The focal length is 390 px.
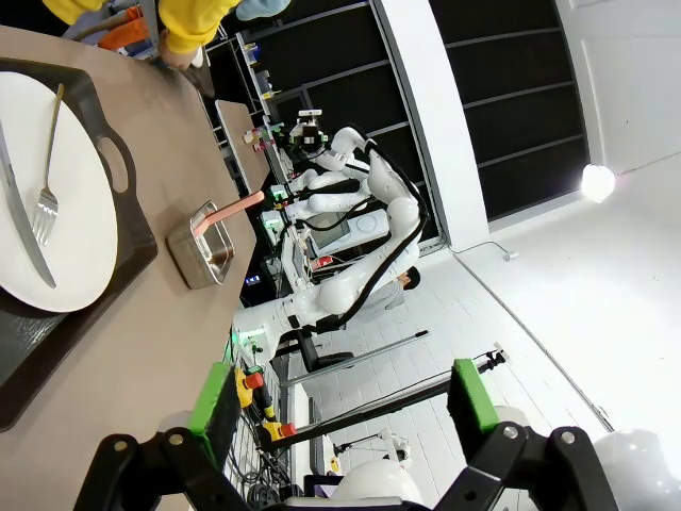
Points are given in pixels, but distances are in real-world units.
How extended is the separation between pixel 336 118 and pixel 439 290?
2.590m

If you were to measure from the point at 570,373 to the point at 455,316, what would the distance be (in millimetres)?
1517

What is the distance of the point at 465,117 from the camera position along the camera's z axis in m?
4.860

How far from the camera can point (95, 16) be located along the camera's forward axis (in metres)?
1.917

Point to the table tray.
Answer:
(108, 171)

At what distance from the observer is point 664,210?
377.4 centimetres

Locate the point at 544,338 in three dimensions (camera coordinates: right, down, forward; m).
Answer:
(1.874, 0.701, 3.160)

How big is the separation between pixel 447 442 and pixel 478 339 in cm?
119.4

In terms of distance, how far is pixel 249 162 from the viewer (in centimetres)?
226.6

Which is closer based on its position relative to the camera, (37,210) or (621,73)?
(37,210)

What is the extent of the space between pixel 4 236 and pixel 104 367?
0.564ft

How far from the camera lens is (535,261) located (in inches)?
170.17

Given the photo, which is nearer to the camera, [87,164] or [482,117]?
[87,164]

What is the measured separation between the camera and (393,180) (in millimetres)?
1293

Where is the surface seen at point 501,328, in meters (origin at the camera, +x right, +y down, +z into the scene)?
(1.595, 0.659, 3.546)

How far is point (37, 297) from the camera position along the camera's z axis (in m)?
0.255

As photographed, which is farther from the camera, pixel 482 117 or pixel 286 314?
pixel 482 117

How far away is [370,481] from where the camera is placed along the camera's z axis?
0.466m
